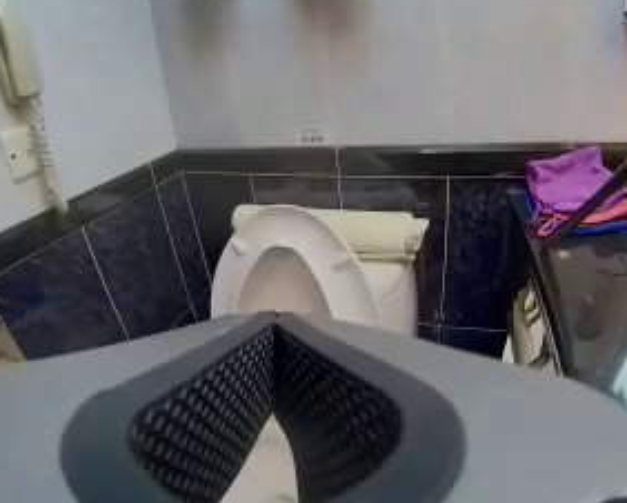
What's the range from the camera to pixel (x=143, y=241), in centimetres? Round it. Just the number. 80
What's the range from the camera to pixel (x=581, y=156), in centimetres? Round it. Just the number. 51
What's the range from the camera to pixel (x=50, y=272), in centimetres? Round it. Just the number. 58
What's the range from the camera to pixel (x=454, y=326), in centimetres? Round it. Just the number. 86
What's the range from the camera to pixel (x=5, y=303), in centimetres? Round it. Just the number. 50
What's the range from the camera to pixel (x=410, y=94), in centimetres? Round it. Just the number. 58
